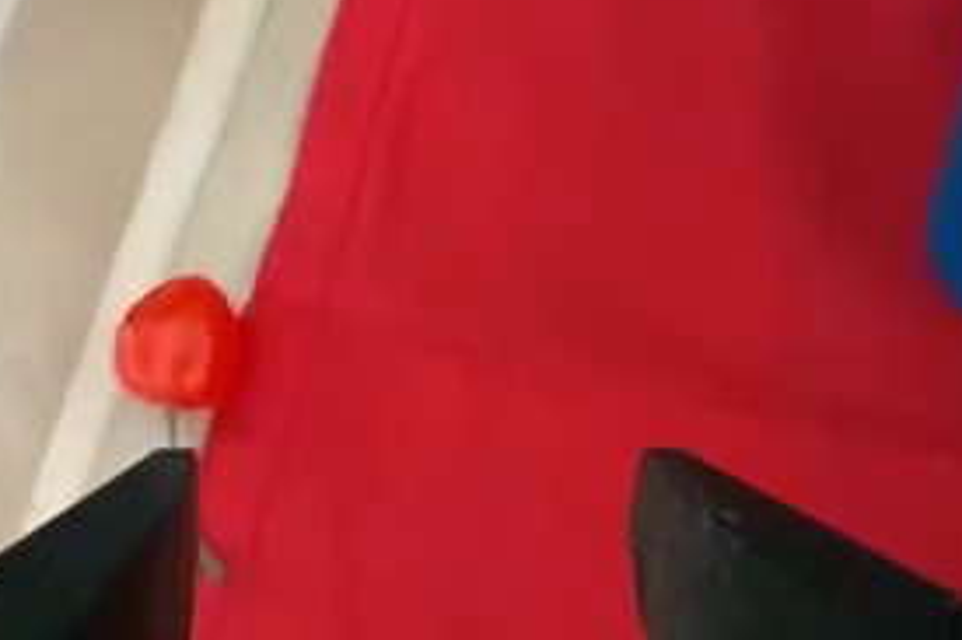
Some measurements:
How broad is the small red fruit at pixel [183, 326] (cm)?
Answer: 2.2
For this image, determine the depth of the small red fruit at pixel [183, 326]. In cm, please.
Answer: 20.3
